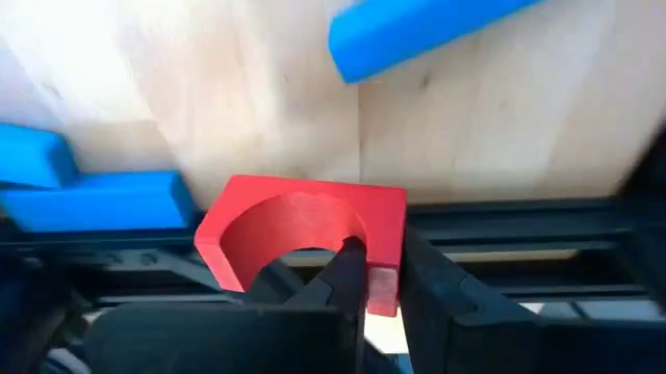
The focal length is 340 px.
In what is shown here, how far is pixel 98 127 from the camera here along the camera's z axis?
15.8cm

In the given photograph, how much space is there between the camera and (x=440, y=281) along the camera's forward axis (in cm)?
7.1

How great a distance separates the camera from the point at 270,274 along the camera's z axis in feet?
0.520

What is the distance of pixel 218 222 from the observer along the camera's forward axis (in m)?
0.098

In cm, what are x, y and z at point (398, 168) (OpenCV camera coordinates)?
(3.2, -1.1, 17.5)

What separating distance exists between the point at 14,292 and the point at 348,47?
0.696ft

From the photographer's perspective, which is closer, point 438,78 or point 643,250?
point 438,78

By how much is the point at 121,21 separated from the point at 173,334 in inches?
5.44

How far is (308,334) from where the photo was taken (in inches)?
1.35

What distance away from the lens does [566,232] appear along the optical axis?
18.1cm

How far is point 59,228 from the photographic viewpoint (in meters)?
0.182

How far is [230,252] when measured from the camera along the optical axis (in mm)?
100

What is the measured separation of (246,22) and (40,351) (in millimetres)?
200

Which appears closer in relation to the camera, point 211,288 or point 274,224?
point 274,224

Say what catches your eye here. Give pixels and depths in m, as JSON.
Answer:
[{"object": "black rail", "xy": [500, 224], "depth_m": 0.183}, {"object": "red arch-shaped block", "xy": [302, 241], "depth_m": 0.118}]

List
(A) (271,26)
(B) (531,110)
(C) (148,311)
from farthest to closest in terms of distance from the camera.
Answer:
(B) (531,110) → (A) (271,26) → (C) (148,311)

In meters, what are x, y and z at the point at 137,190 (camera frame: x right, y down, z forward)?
(-0.098, 0.000, 0.166)

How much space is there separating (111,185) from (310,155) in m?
0.101
